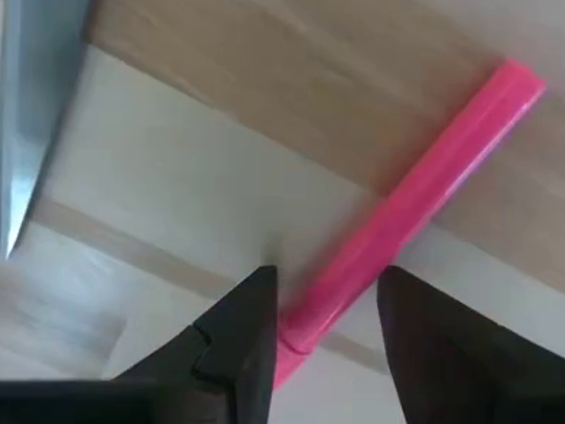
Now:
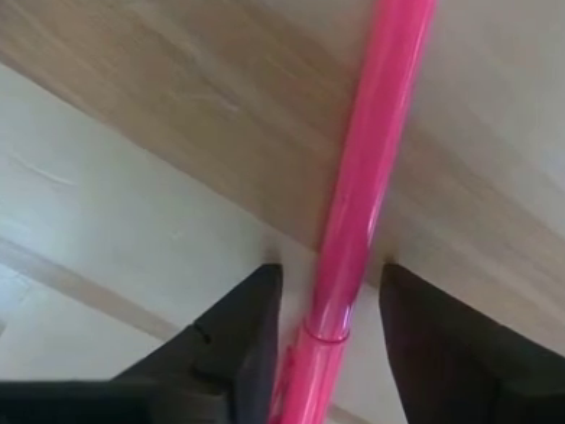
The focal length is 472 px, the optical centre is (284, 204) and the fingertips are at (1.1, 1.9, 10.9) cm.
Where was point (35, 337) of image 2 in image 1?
[153, 334]
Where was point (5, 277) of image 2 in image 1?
[127, 275]
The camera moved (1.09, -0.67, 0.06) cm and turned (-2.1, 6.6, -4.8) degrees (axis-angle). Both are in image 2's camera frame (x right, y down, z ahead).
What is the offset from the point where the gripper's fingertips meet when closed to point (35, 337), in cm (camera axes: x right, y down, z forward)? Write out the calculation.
Same point in image 1: (153, 334)
Lens distortion: small
With the camera's turn undone = (153, 334) rotated by (2.1, -6.6, 4.8) degrees = (84, 306)
Parallax in x = 84 - 35 = 49 px
Pixels from centre = 84 - 284 = -200 px
Depth = (focal length · move right - pixels from centre · move ahead) / parallax = (472 · 1.09 - (-200) · 0.06) / 49 = (514.48 - (-12)) / 49 = 526.48 / 49 = 10.7 cm
Right of the camera = (x - centre x) · depth / focal length = (35 - 284) · 10.7 / 472 = -5.6 cm
Down from the camera = (y - centre y) · depth / focal length = (337 - 204) · 10.7 / 472 = 3.0 cm
From the fingertips = (right, down, depth) - fingertips = (-5.6, 3.0, 10.7) - (1.1, 1.9, 10.9) = (-6.7, 1.1, -0.2) cm
Would closing now pinch that exact spot? no
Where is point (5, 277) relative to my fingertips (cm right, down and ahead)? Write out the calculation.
Same point in image 1: (127, 275)
Lens distortion: small
With the camera's turn undone = (127, 275) rotated by (2.1, -6.6, 4.8) degrees = (60, 244)
Parallax in x = 60 - 5 = 55 px
Pixels from centre = 60 - 284 = -224 px
Depth = (focal length · move right - pixels from centre · move ahead) / parallax = (472 · 1.09 - (-224) · 0.06) / 55 = (514.48 - (-13.44)) / 55 = 527.92 / 55 = 9.6 cm
Right of the camera = (x - centre x) · depth / focal length = (5 - 284) · 9.6 / 472 = -5.7 cm
Down from the camera = (y - centre y) · depth / focal length = (277 - 204) · 9.6 / 472 = 1.5 cm
From the fingertips = (right, down, depth) - fingertips = (-5.7, 1.5, 9.6) - (1.1, 1.9, 10.9) = (-6.8, -0.4, -1.3) cm
Would closing now pinch that exact spot? no
